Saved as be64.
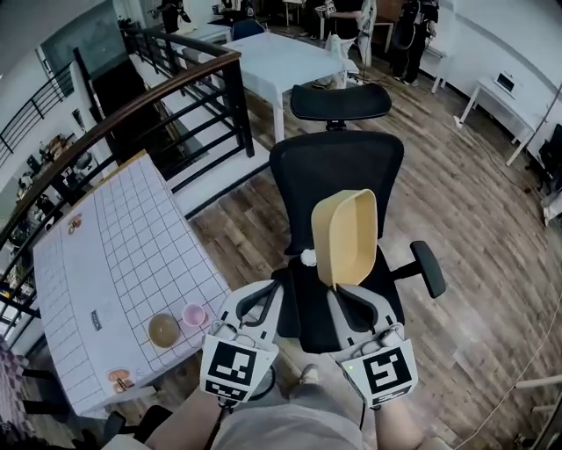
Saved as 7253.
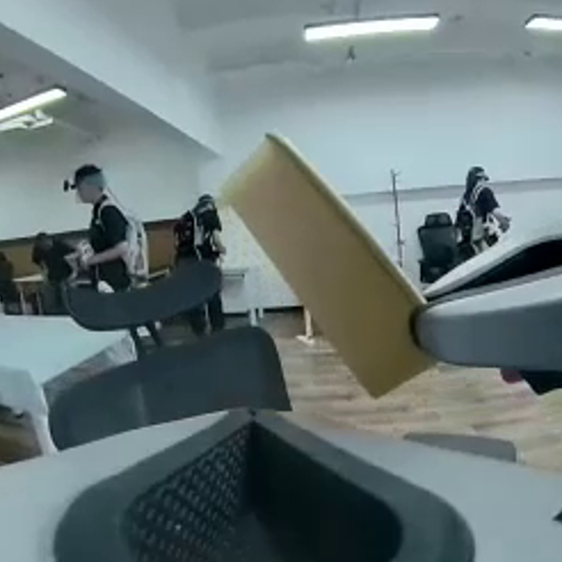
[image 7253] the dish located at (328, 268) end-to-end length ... 139 mm
